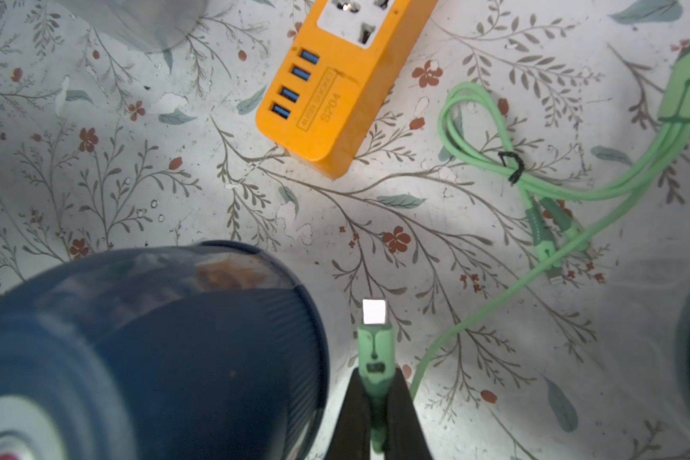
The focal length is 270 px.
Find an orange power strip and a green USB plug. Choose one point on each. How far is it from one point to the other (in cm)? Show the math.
Orange power strip: pixel (355, 40), depth ~ 14.0 cm
Green USB plug: pixel (376, 341), depth ~ 7.8 cm
Gap in the image plane ~ 12.4 cm
Depth gap = 14.0 - 7.8 = 6.2 cm
Straight-line distance = sqrt(gap in the image plane**2 + depth gap**2) = sqrt(12.4**2 + 6.2**2) = 13.9 cm
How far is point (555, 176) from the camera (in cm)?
14.7
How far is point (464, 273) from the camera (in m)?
0.15
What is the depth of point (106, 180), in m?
0.20
